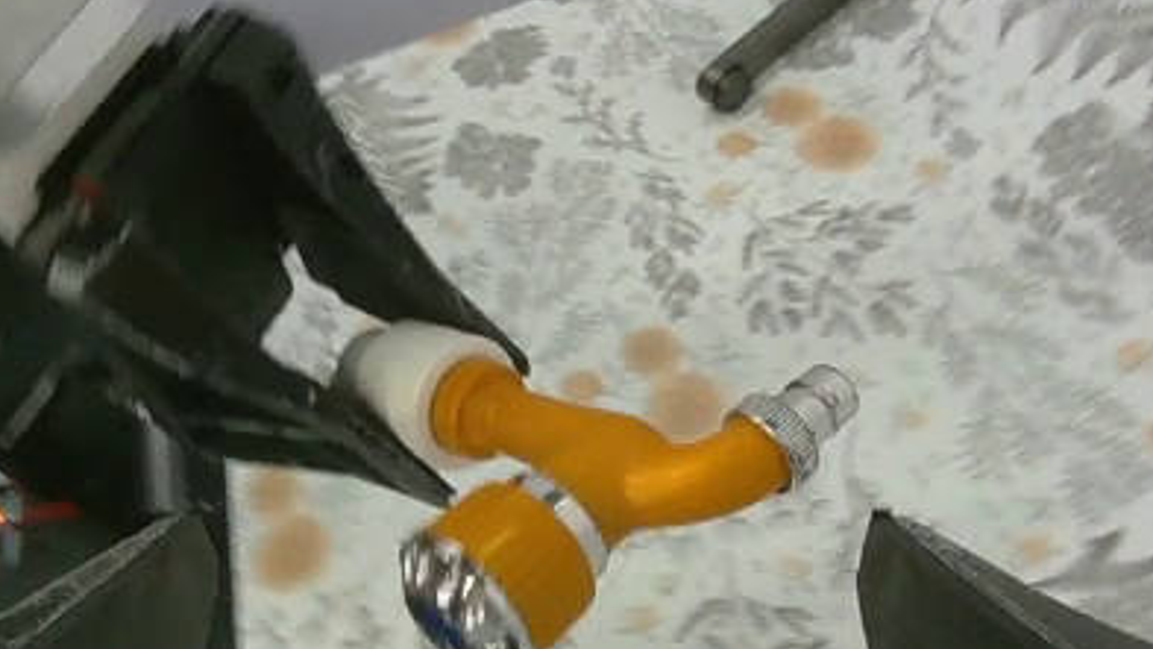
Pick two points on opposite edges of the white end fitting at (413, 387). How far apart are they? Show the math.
Physical size ≈ 3.1 cm
Edges: (397, 432), (436, 328)
Apparent size = √((436 − 397)² + (432 − 328)²) = 111 px
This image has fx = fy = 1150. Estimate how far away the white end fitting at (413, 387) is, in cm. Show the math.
Depth = focal length × physical size / apparent size = 1150 × 3.1 / 111 = 32.1 cm
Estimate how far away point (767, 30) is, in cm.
64.4
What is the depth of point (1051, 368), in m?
0.508
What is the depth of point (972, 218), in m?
0.566
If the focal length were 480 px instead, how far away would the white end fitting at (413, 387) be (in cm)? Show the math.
Depth = focal length × physical size / apparent size = 480 × 3.1 / 111 = 13.4 cm
